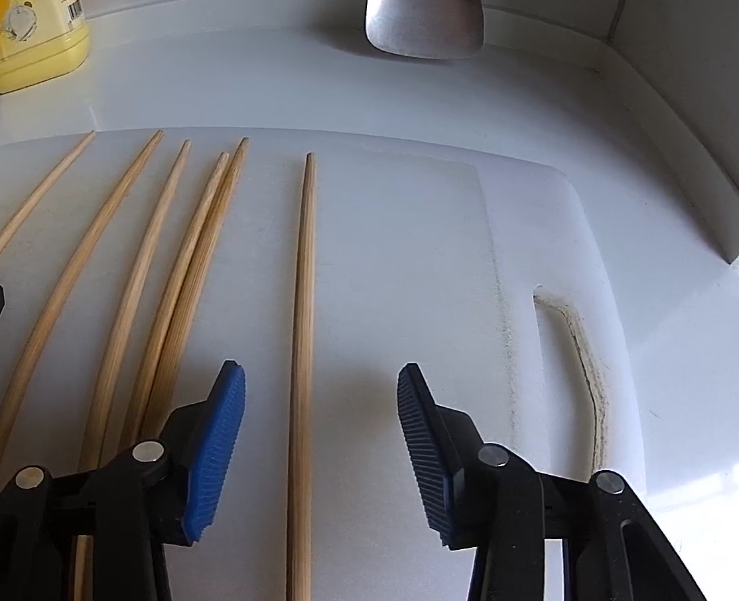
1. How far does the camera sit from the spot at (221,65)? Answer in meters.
About 0.269 m from the camera.
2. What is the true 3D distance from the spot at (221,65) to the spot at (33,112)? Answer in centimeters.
Looks like 17.6 cm.
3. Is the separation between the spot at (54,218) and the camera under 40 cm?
yes
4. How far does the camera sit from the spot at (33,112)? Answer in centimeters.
23.3 cm or so.
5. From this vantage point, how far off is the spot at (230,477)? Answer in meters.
I'd say 0.110 m.
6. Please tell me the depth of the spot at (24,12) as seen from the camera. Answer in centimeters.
Close to 19.6 cm.
